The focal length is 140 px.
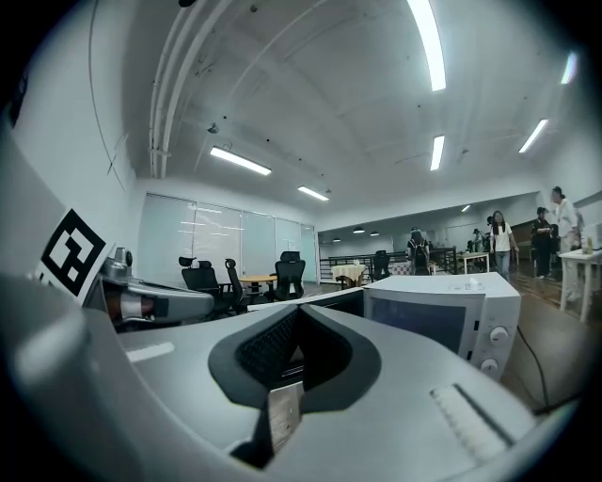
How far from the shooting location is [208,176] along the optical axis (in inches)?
116.88

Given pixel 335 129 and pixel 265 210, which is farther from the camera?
pixel 265 210

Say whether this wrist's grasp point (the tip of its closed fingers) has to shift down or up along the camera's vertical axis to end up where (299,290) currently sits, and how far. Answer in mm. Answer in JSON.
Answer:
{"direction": "down", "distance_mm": 862}

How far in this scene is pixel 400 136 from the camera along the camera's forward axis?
8.220ft

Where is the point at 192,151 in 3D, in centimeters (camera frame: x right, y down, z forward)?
(-253.6, -197.9, 255.8)

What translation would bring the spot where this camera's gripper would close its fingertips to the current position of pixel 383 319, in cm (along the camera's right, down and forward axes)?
(28.5, 23.1, 29.7)

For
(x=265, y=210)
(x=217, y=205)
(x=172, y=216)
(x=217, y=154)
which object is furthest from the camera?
(x=265, y=210)

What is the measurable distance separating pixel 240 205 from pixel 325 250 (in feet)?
13.379

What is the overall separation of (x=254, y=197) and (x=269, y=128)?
1.880 meters

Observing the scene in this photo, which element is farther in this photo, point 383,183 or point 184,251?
point 383,183

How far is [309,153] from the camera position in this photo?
3387 millimetres

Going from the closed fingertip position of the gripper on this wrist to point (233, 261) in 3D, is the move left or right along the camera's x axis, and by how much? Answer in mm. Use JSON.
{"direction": "left", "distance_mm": 1123}

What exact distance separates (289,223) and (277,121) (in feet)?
9.556

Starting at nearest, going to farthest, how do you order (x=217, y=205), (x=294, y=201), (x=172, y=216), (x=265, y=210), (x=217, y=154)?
(x=217, y=154) < (x=172, y=216) < (x=217, y=205) < (x=265, y=210) < (x=294, y=201)

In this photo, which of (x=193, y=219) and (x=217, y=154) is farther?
(x=193, y=219)

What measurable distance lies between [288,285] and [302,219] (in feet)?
10.764

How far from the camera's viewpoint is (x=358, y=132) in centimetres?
261.2

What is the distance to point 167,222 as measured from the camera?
228.1 centimetres

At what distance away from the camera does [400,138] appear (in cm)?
259.5

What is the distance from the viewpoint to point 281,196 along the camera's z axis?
4599 millimetres

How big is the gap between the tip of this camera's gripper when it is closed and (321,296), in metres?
0.308

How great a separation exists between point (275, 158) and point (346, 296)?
365.6 centimetres

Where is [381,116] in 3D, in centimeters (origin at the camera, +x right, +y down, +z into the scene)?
(159.8, -237.9, 211.2)

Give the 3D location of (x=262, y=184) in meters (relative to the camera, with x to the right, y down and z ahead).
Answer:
(-1.152, -1.567, 4.096)

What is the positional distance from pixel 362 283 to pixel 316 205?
11.509 ft

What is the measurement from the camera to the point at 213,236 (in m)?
2.926

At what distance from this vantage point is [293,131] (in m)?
2.639
